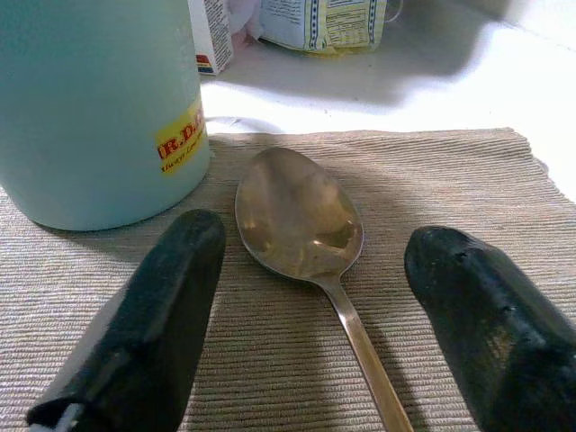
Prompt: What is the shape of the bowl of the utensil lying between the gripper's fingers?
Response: Oval.

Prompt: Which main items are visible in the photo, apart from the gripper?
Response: A spoon, a pale green container, a ribbed cloth, and a can and packaging in the background.

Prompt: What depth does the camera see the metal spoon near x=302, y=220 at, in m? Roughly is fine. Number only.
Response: 0.12

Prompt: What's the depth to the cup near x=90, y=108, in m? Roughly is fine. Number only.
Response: 0.09

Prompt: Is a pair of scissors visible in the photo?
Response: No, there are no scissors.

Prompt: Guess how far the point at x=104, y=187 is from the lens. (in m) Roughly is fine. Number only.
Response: 0.11

